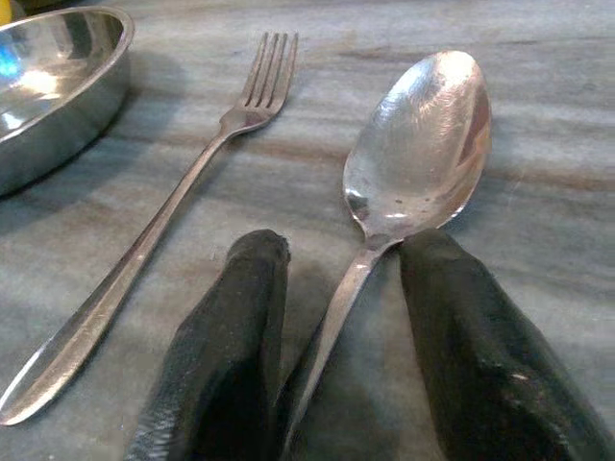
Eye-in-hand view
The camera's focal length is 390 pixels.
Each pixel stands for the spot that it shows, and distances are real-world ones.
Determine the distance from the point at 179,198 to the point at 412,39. They're about 13.8 centimetres apart.
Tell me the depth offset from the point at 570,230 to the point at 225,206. The point at 225,206 is farther by 3.3 centimetres.
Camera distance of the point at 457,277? Roughly 7.9 centimetres.
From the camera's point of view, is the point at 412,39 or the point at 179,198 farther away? Probably the point at 412,39.
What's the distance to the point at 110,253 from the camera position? Approximately 13.7 centimetres.
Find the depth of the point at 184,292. It's about 12.0 centimetres away.
